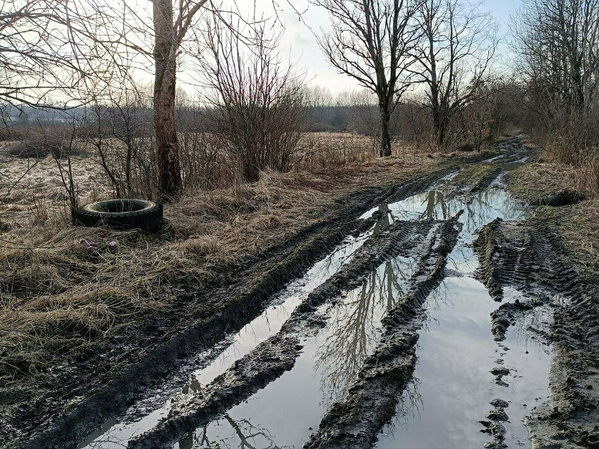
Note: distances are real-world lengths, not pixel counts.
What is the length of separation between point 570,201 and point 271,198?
19.3 ft

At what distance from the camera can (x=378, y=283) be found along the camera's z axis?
4866 millimetres

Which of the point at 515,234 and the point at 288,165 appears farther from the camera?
the point at 288,165

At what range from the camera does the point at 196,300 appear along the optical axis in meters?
4.45

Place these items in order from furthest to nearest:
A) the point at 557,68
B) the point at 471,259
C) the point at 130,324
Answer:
the point at 557,68 > the point at 471,259 > the point at 130,324

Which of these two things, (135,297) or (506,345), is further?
(135,297)

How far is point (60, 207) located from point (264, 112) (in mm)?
4604

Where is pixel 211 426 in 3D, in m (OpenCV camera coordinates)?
(-0.54, 1.26, 2.79)

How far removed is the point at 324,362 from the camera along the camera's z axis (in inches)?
135

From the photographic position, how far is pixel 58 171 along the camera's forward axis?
1485 centimetres

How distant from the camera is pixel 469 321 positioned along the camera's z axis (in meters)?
3.97

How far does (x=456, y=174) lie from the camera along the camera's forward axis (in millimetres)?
13061

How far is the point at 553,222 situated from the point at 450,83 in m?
15.6

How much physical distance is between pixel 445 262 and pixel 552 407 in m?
2.73

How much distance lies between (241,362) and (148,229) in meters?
3.22

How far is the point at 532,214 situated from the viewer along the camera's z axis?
7666 mm

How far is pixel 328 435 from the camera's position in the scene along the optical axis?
263 cm

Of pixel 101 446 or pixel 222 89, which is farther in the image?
pixel 222 89

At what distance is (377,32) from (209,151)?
9.72 metres

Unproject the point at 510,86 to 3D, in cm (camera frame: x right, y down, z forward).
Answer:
(1499, -977, 2989)

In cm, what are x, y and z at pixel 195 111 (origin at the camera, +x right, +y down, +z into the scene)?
(-223, -244, 969)

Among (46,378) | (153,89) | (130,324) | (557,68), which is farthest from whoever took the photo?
(557,68)

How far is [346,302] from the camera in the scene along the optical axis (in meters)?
4.43
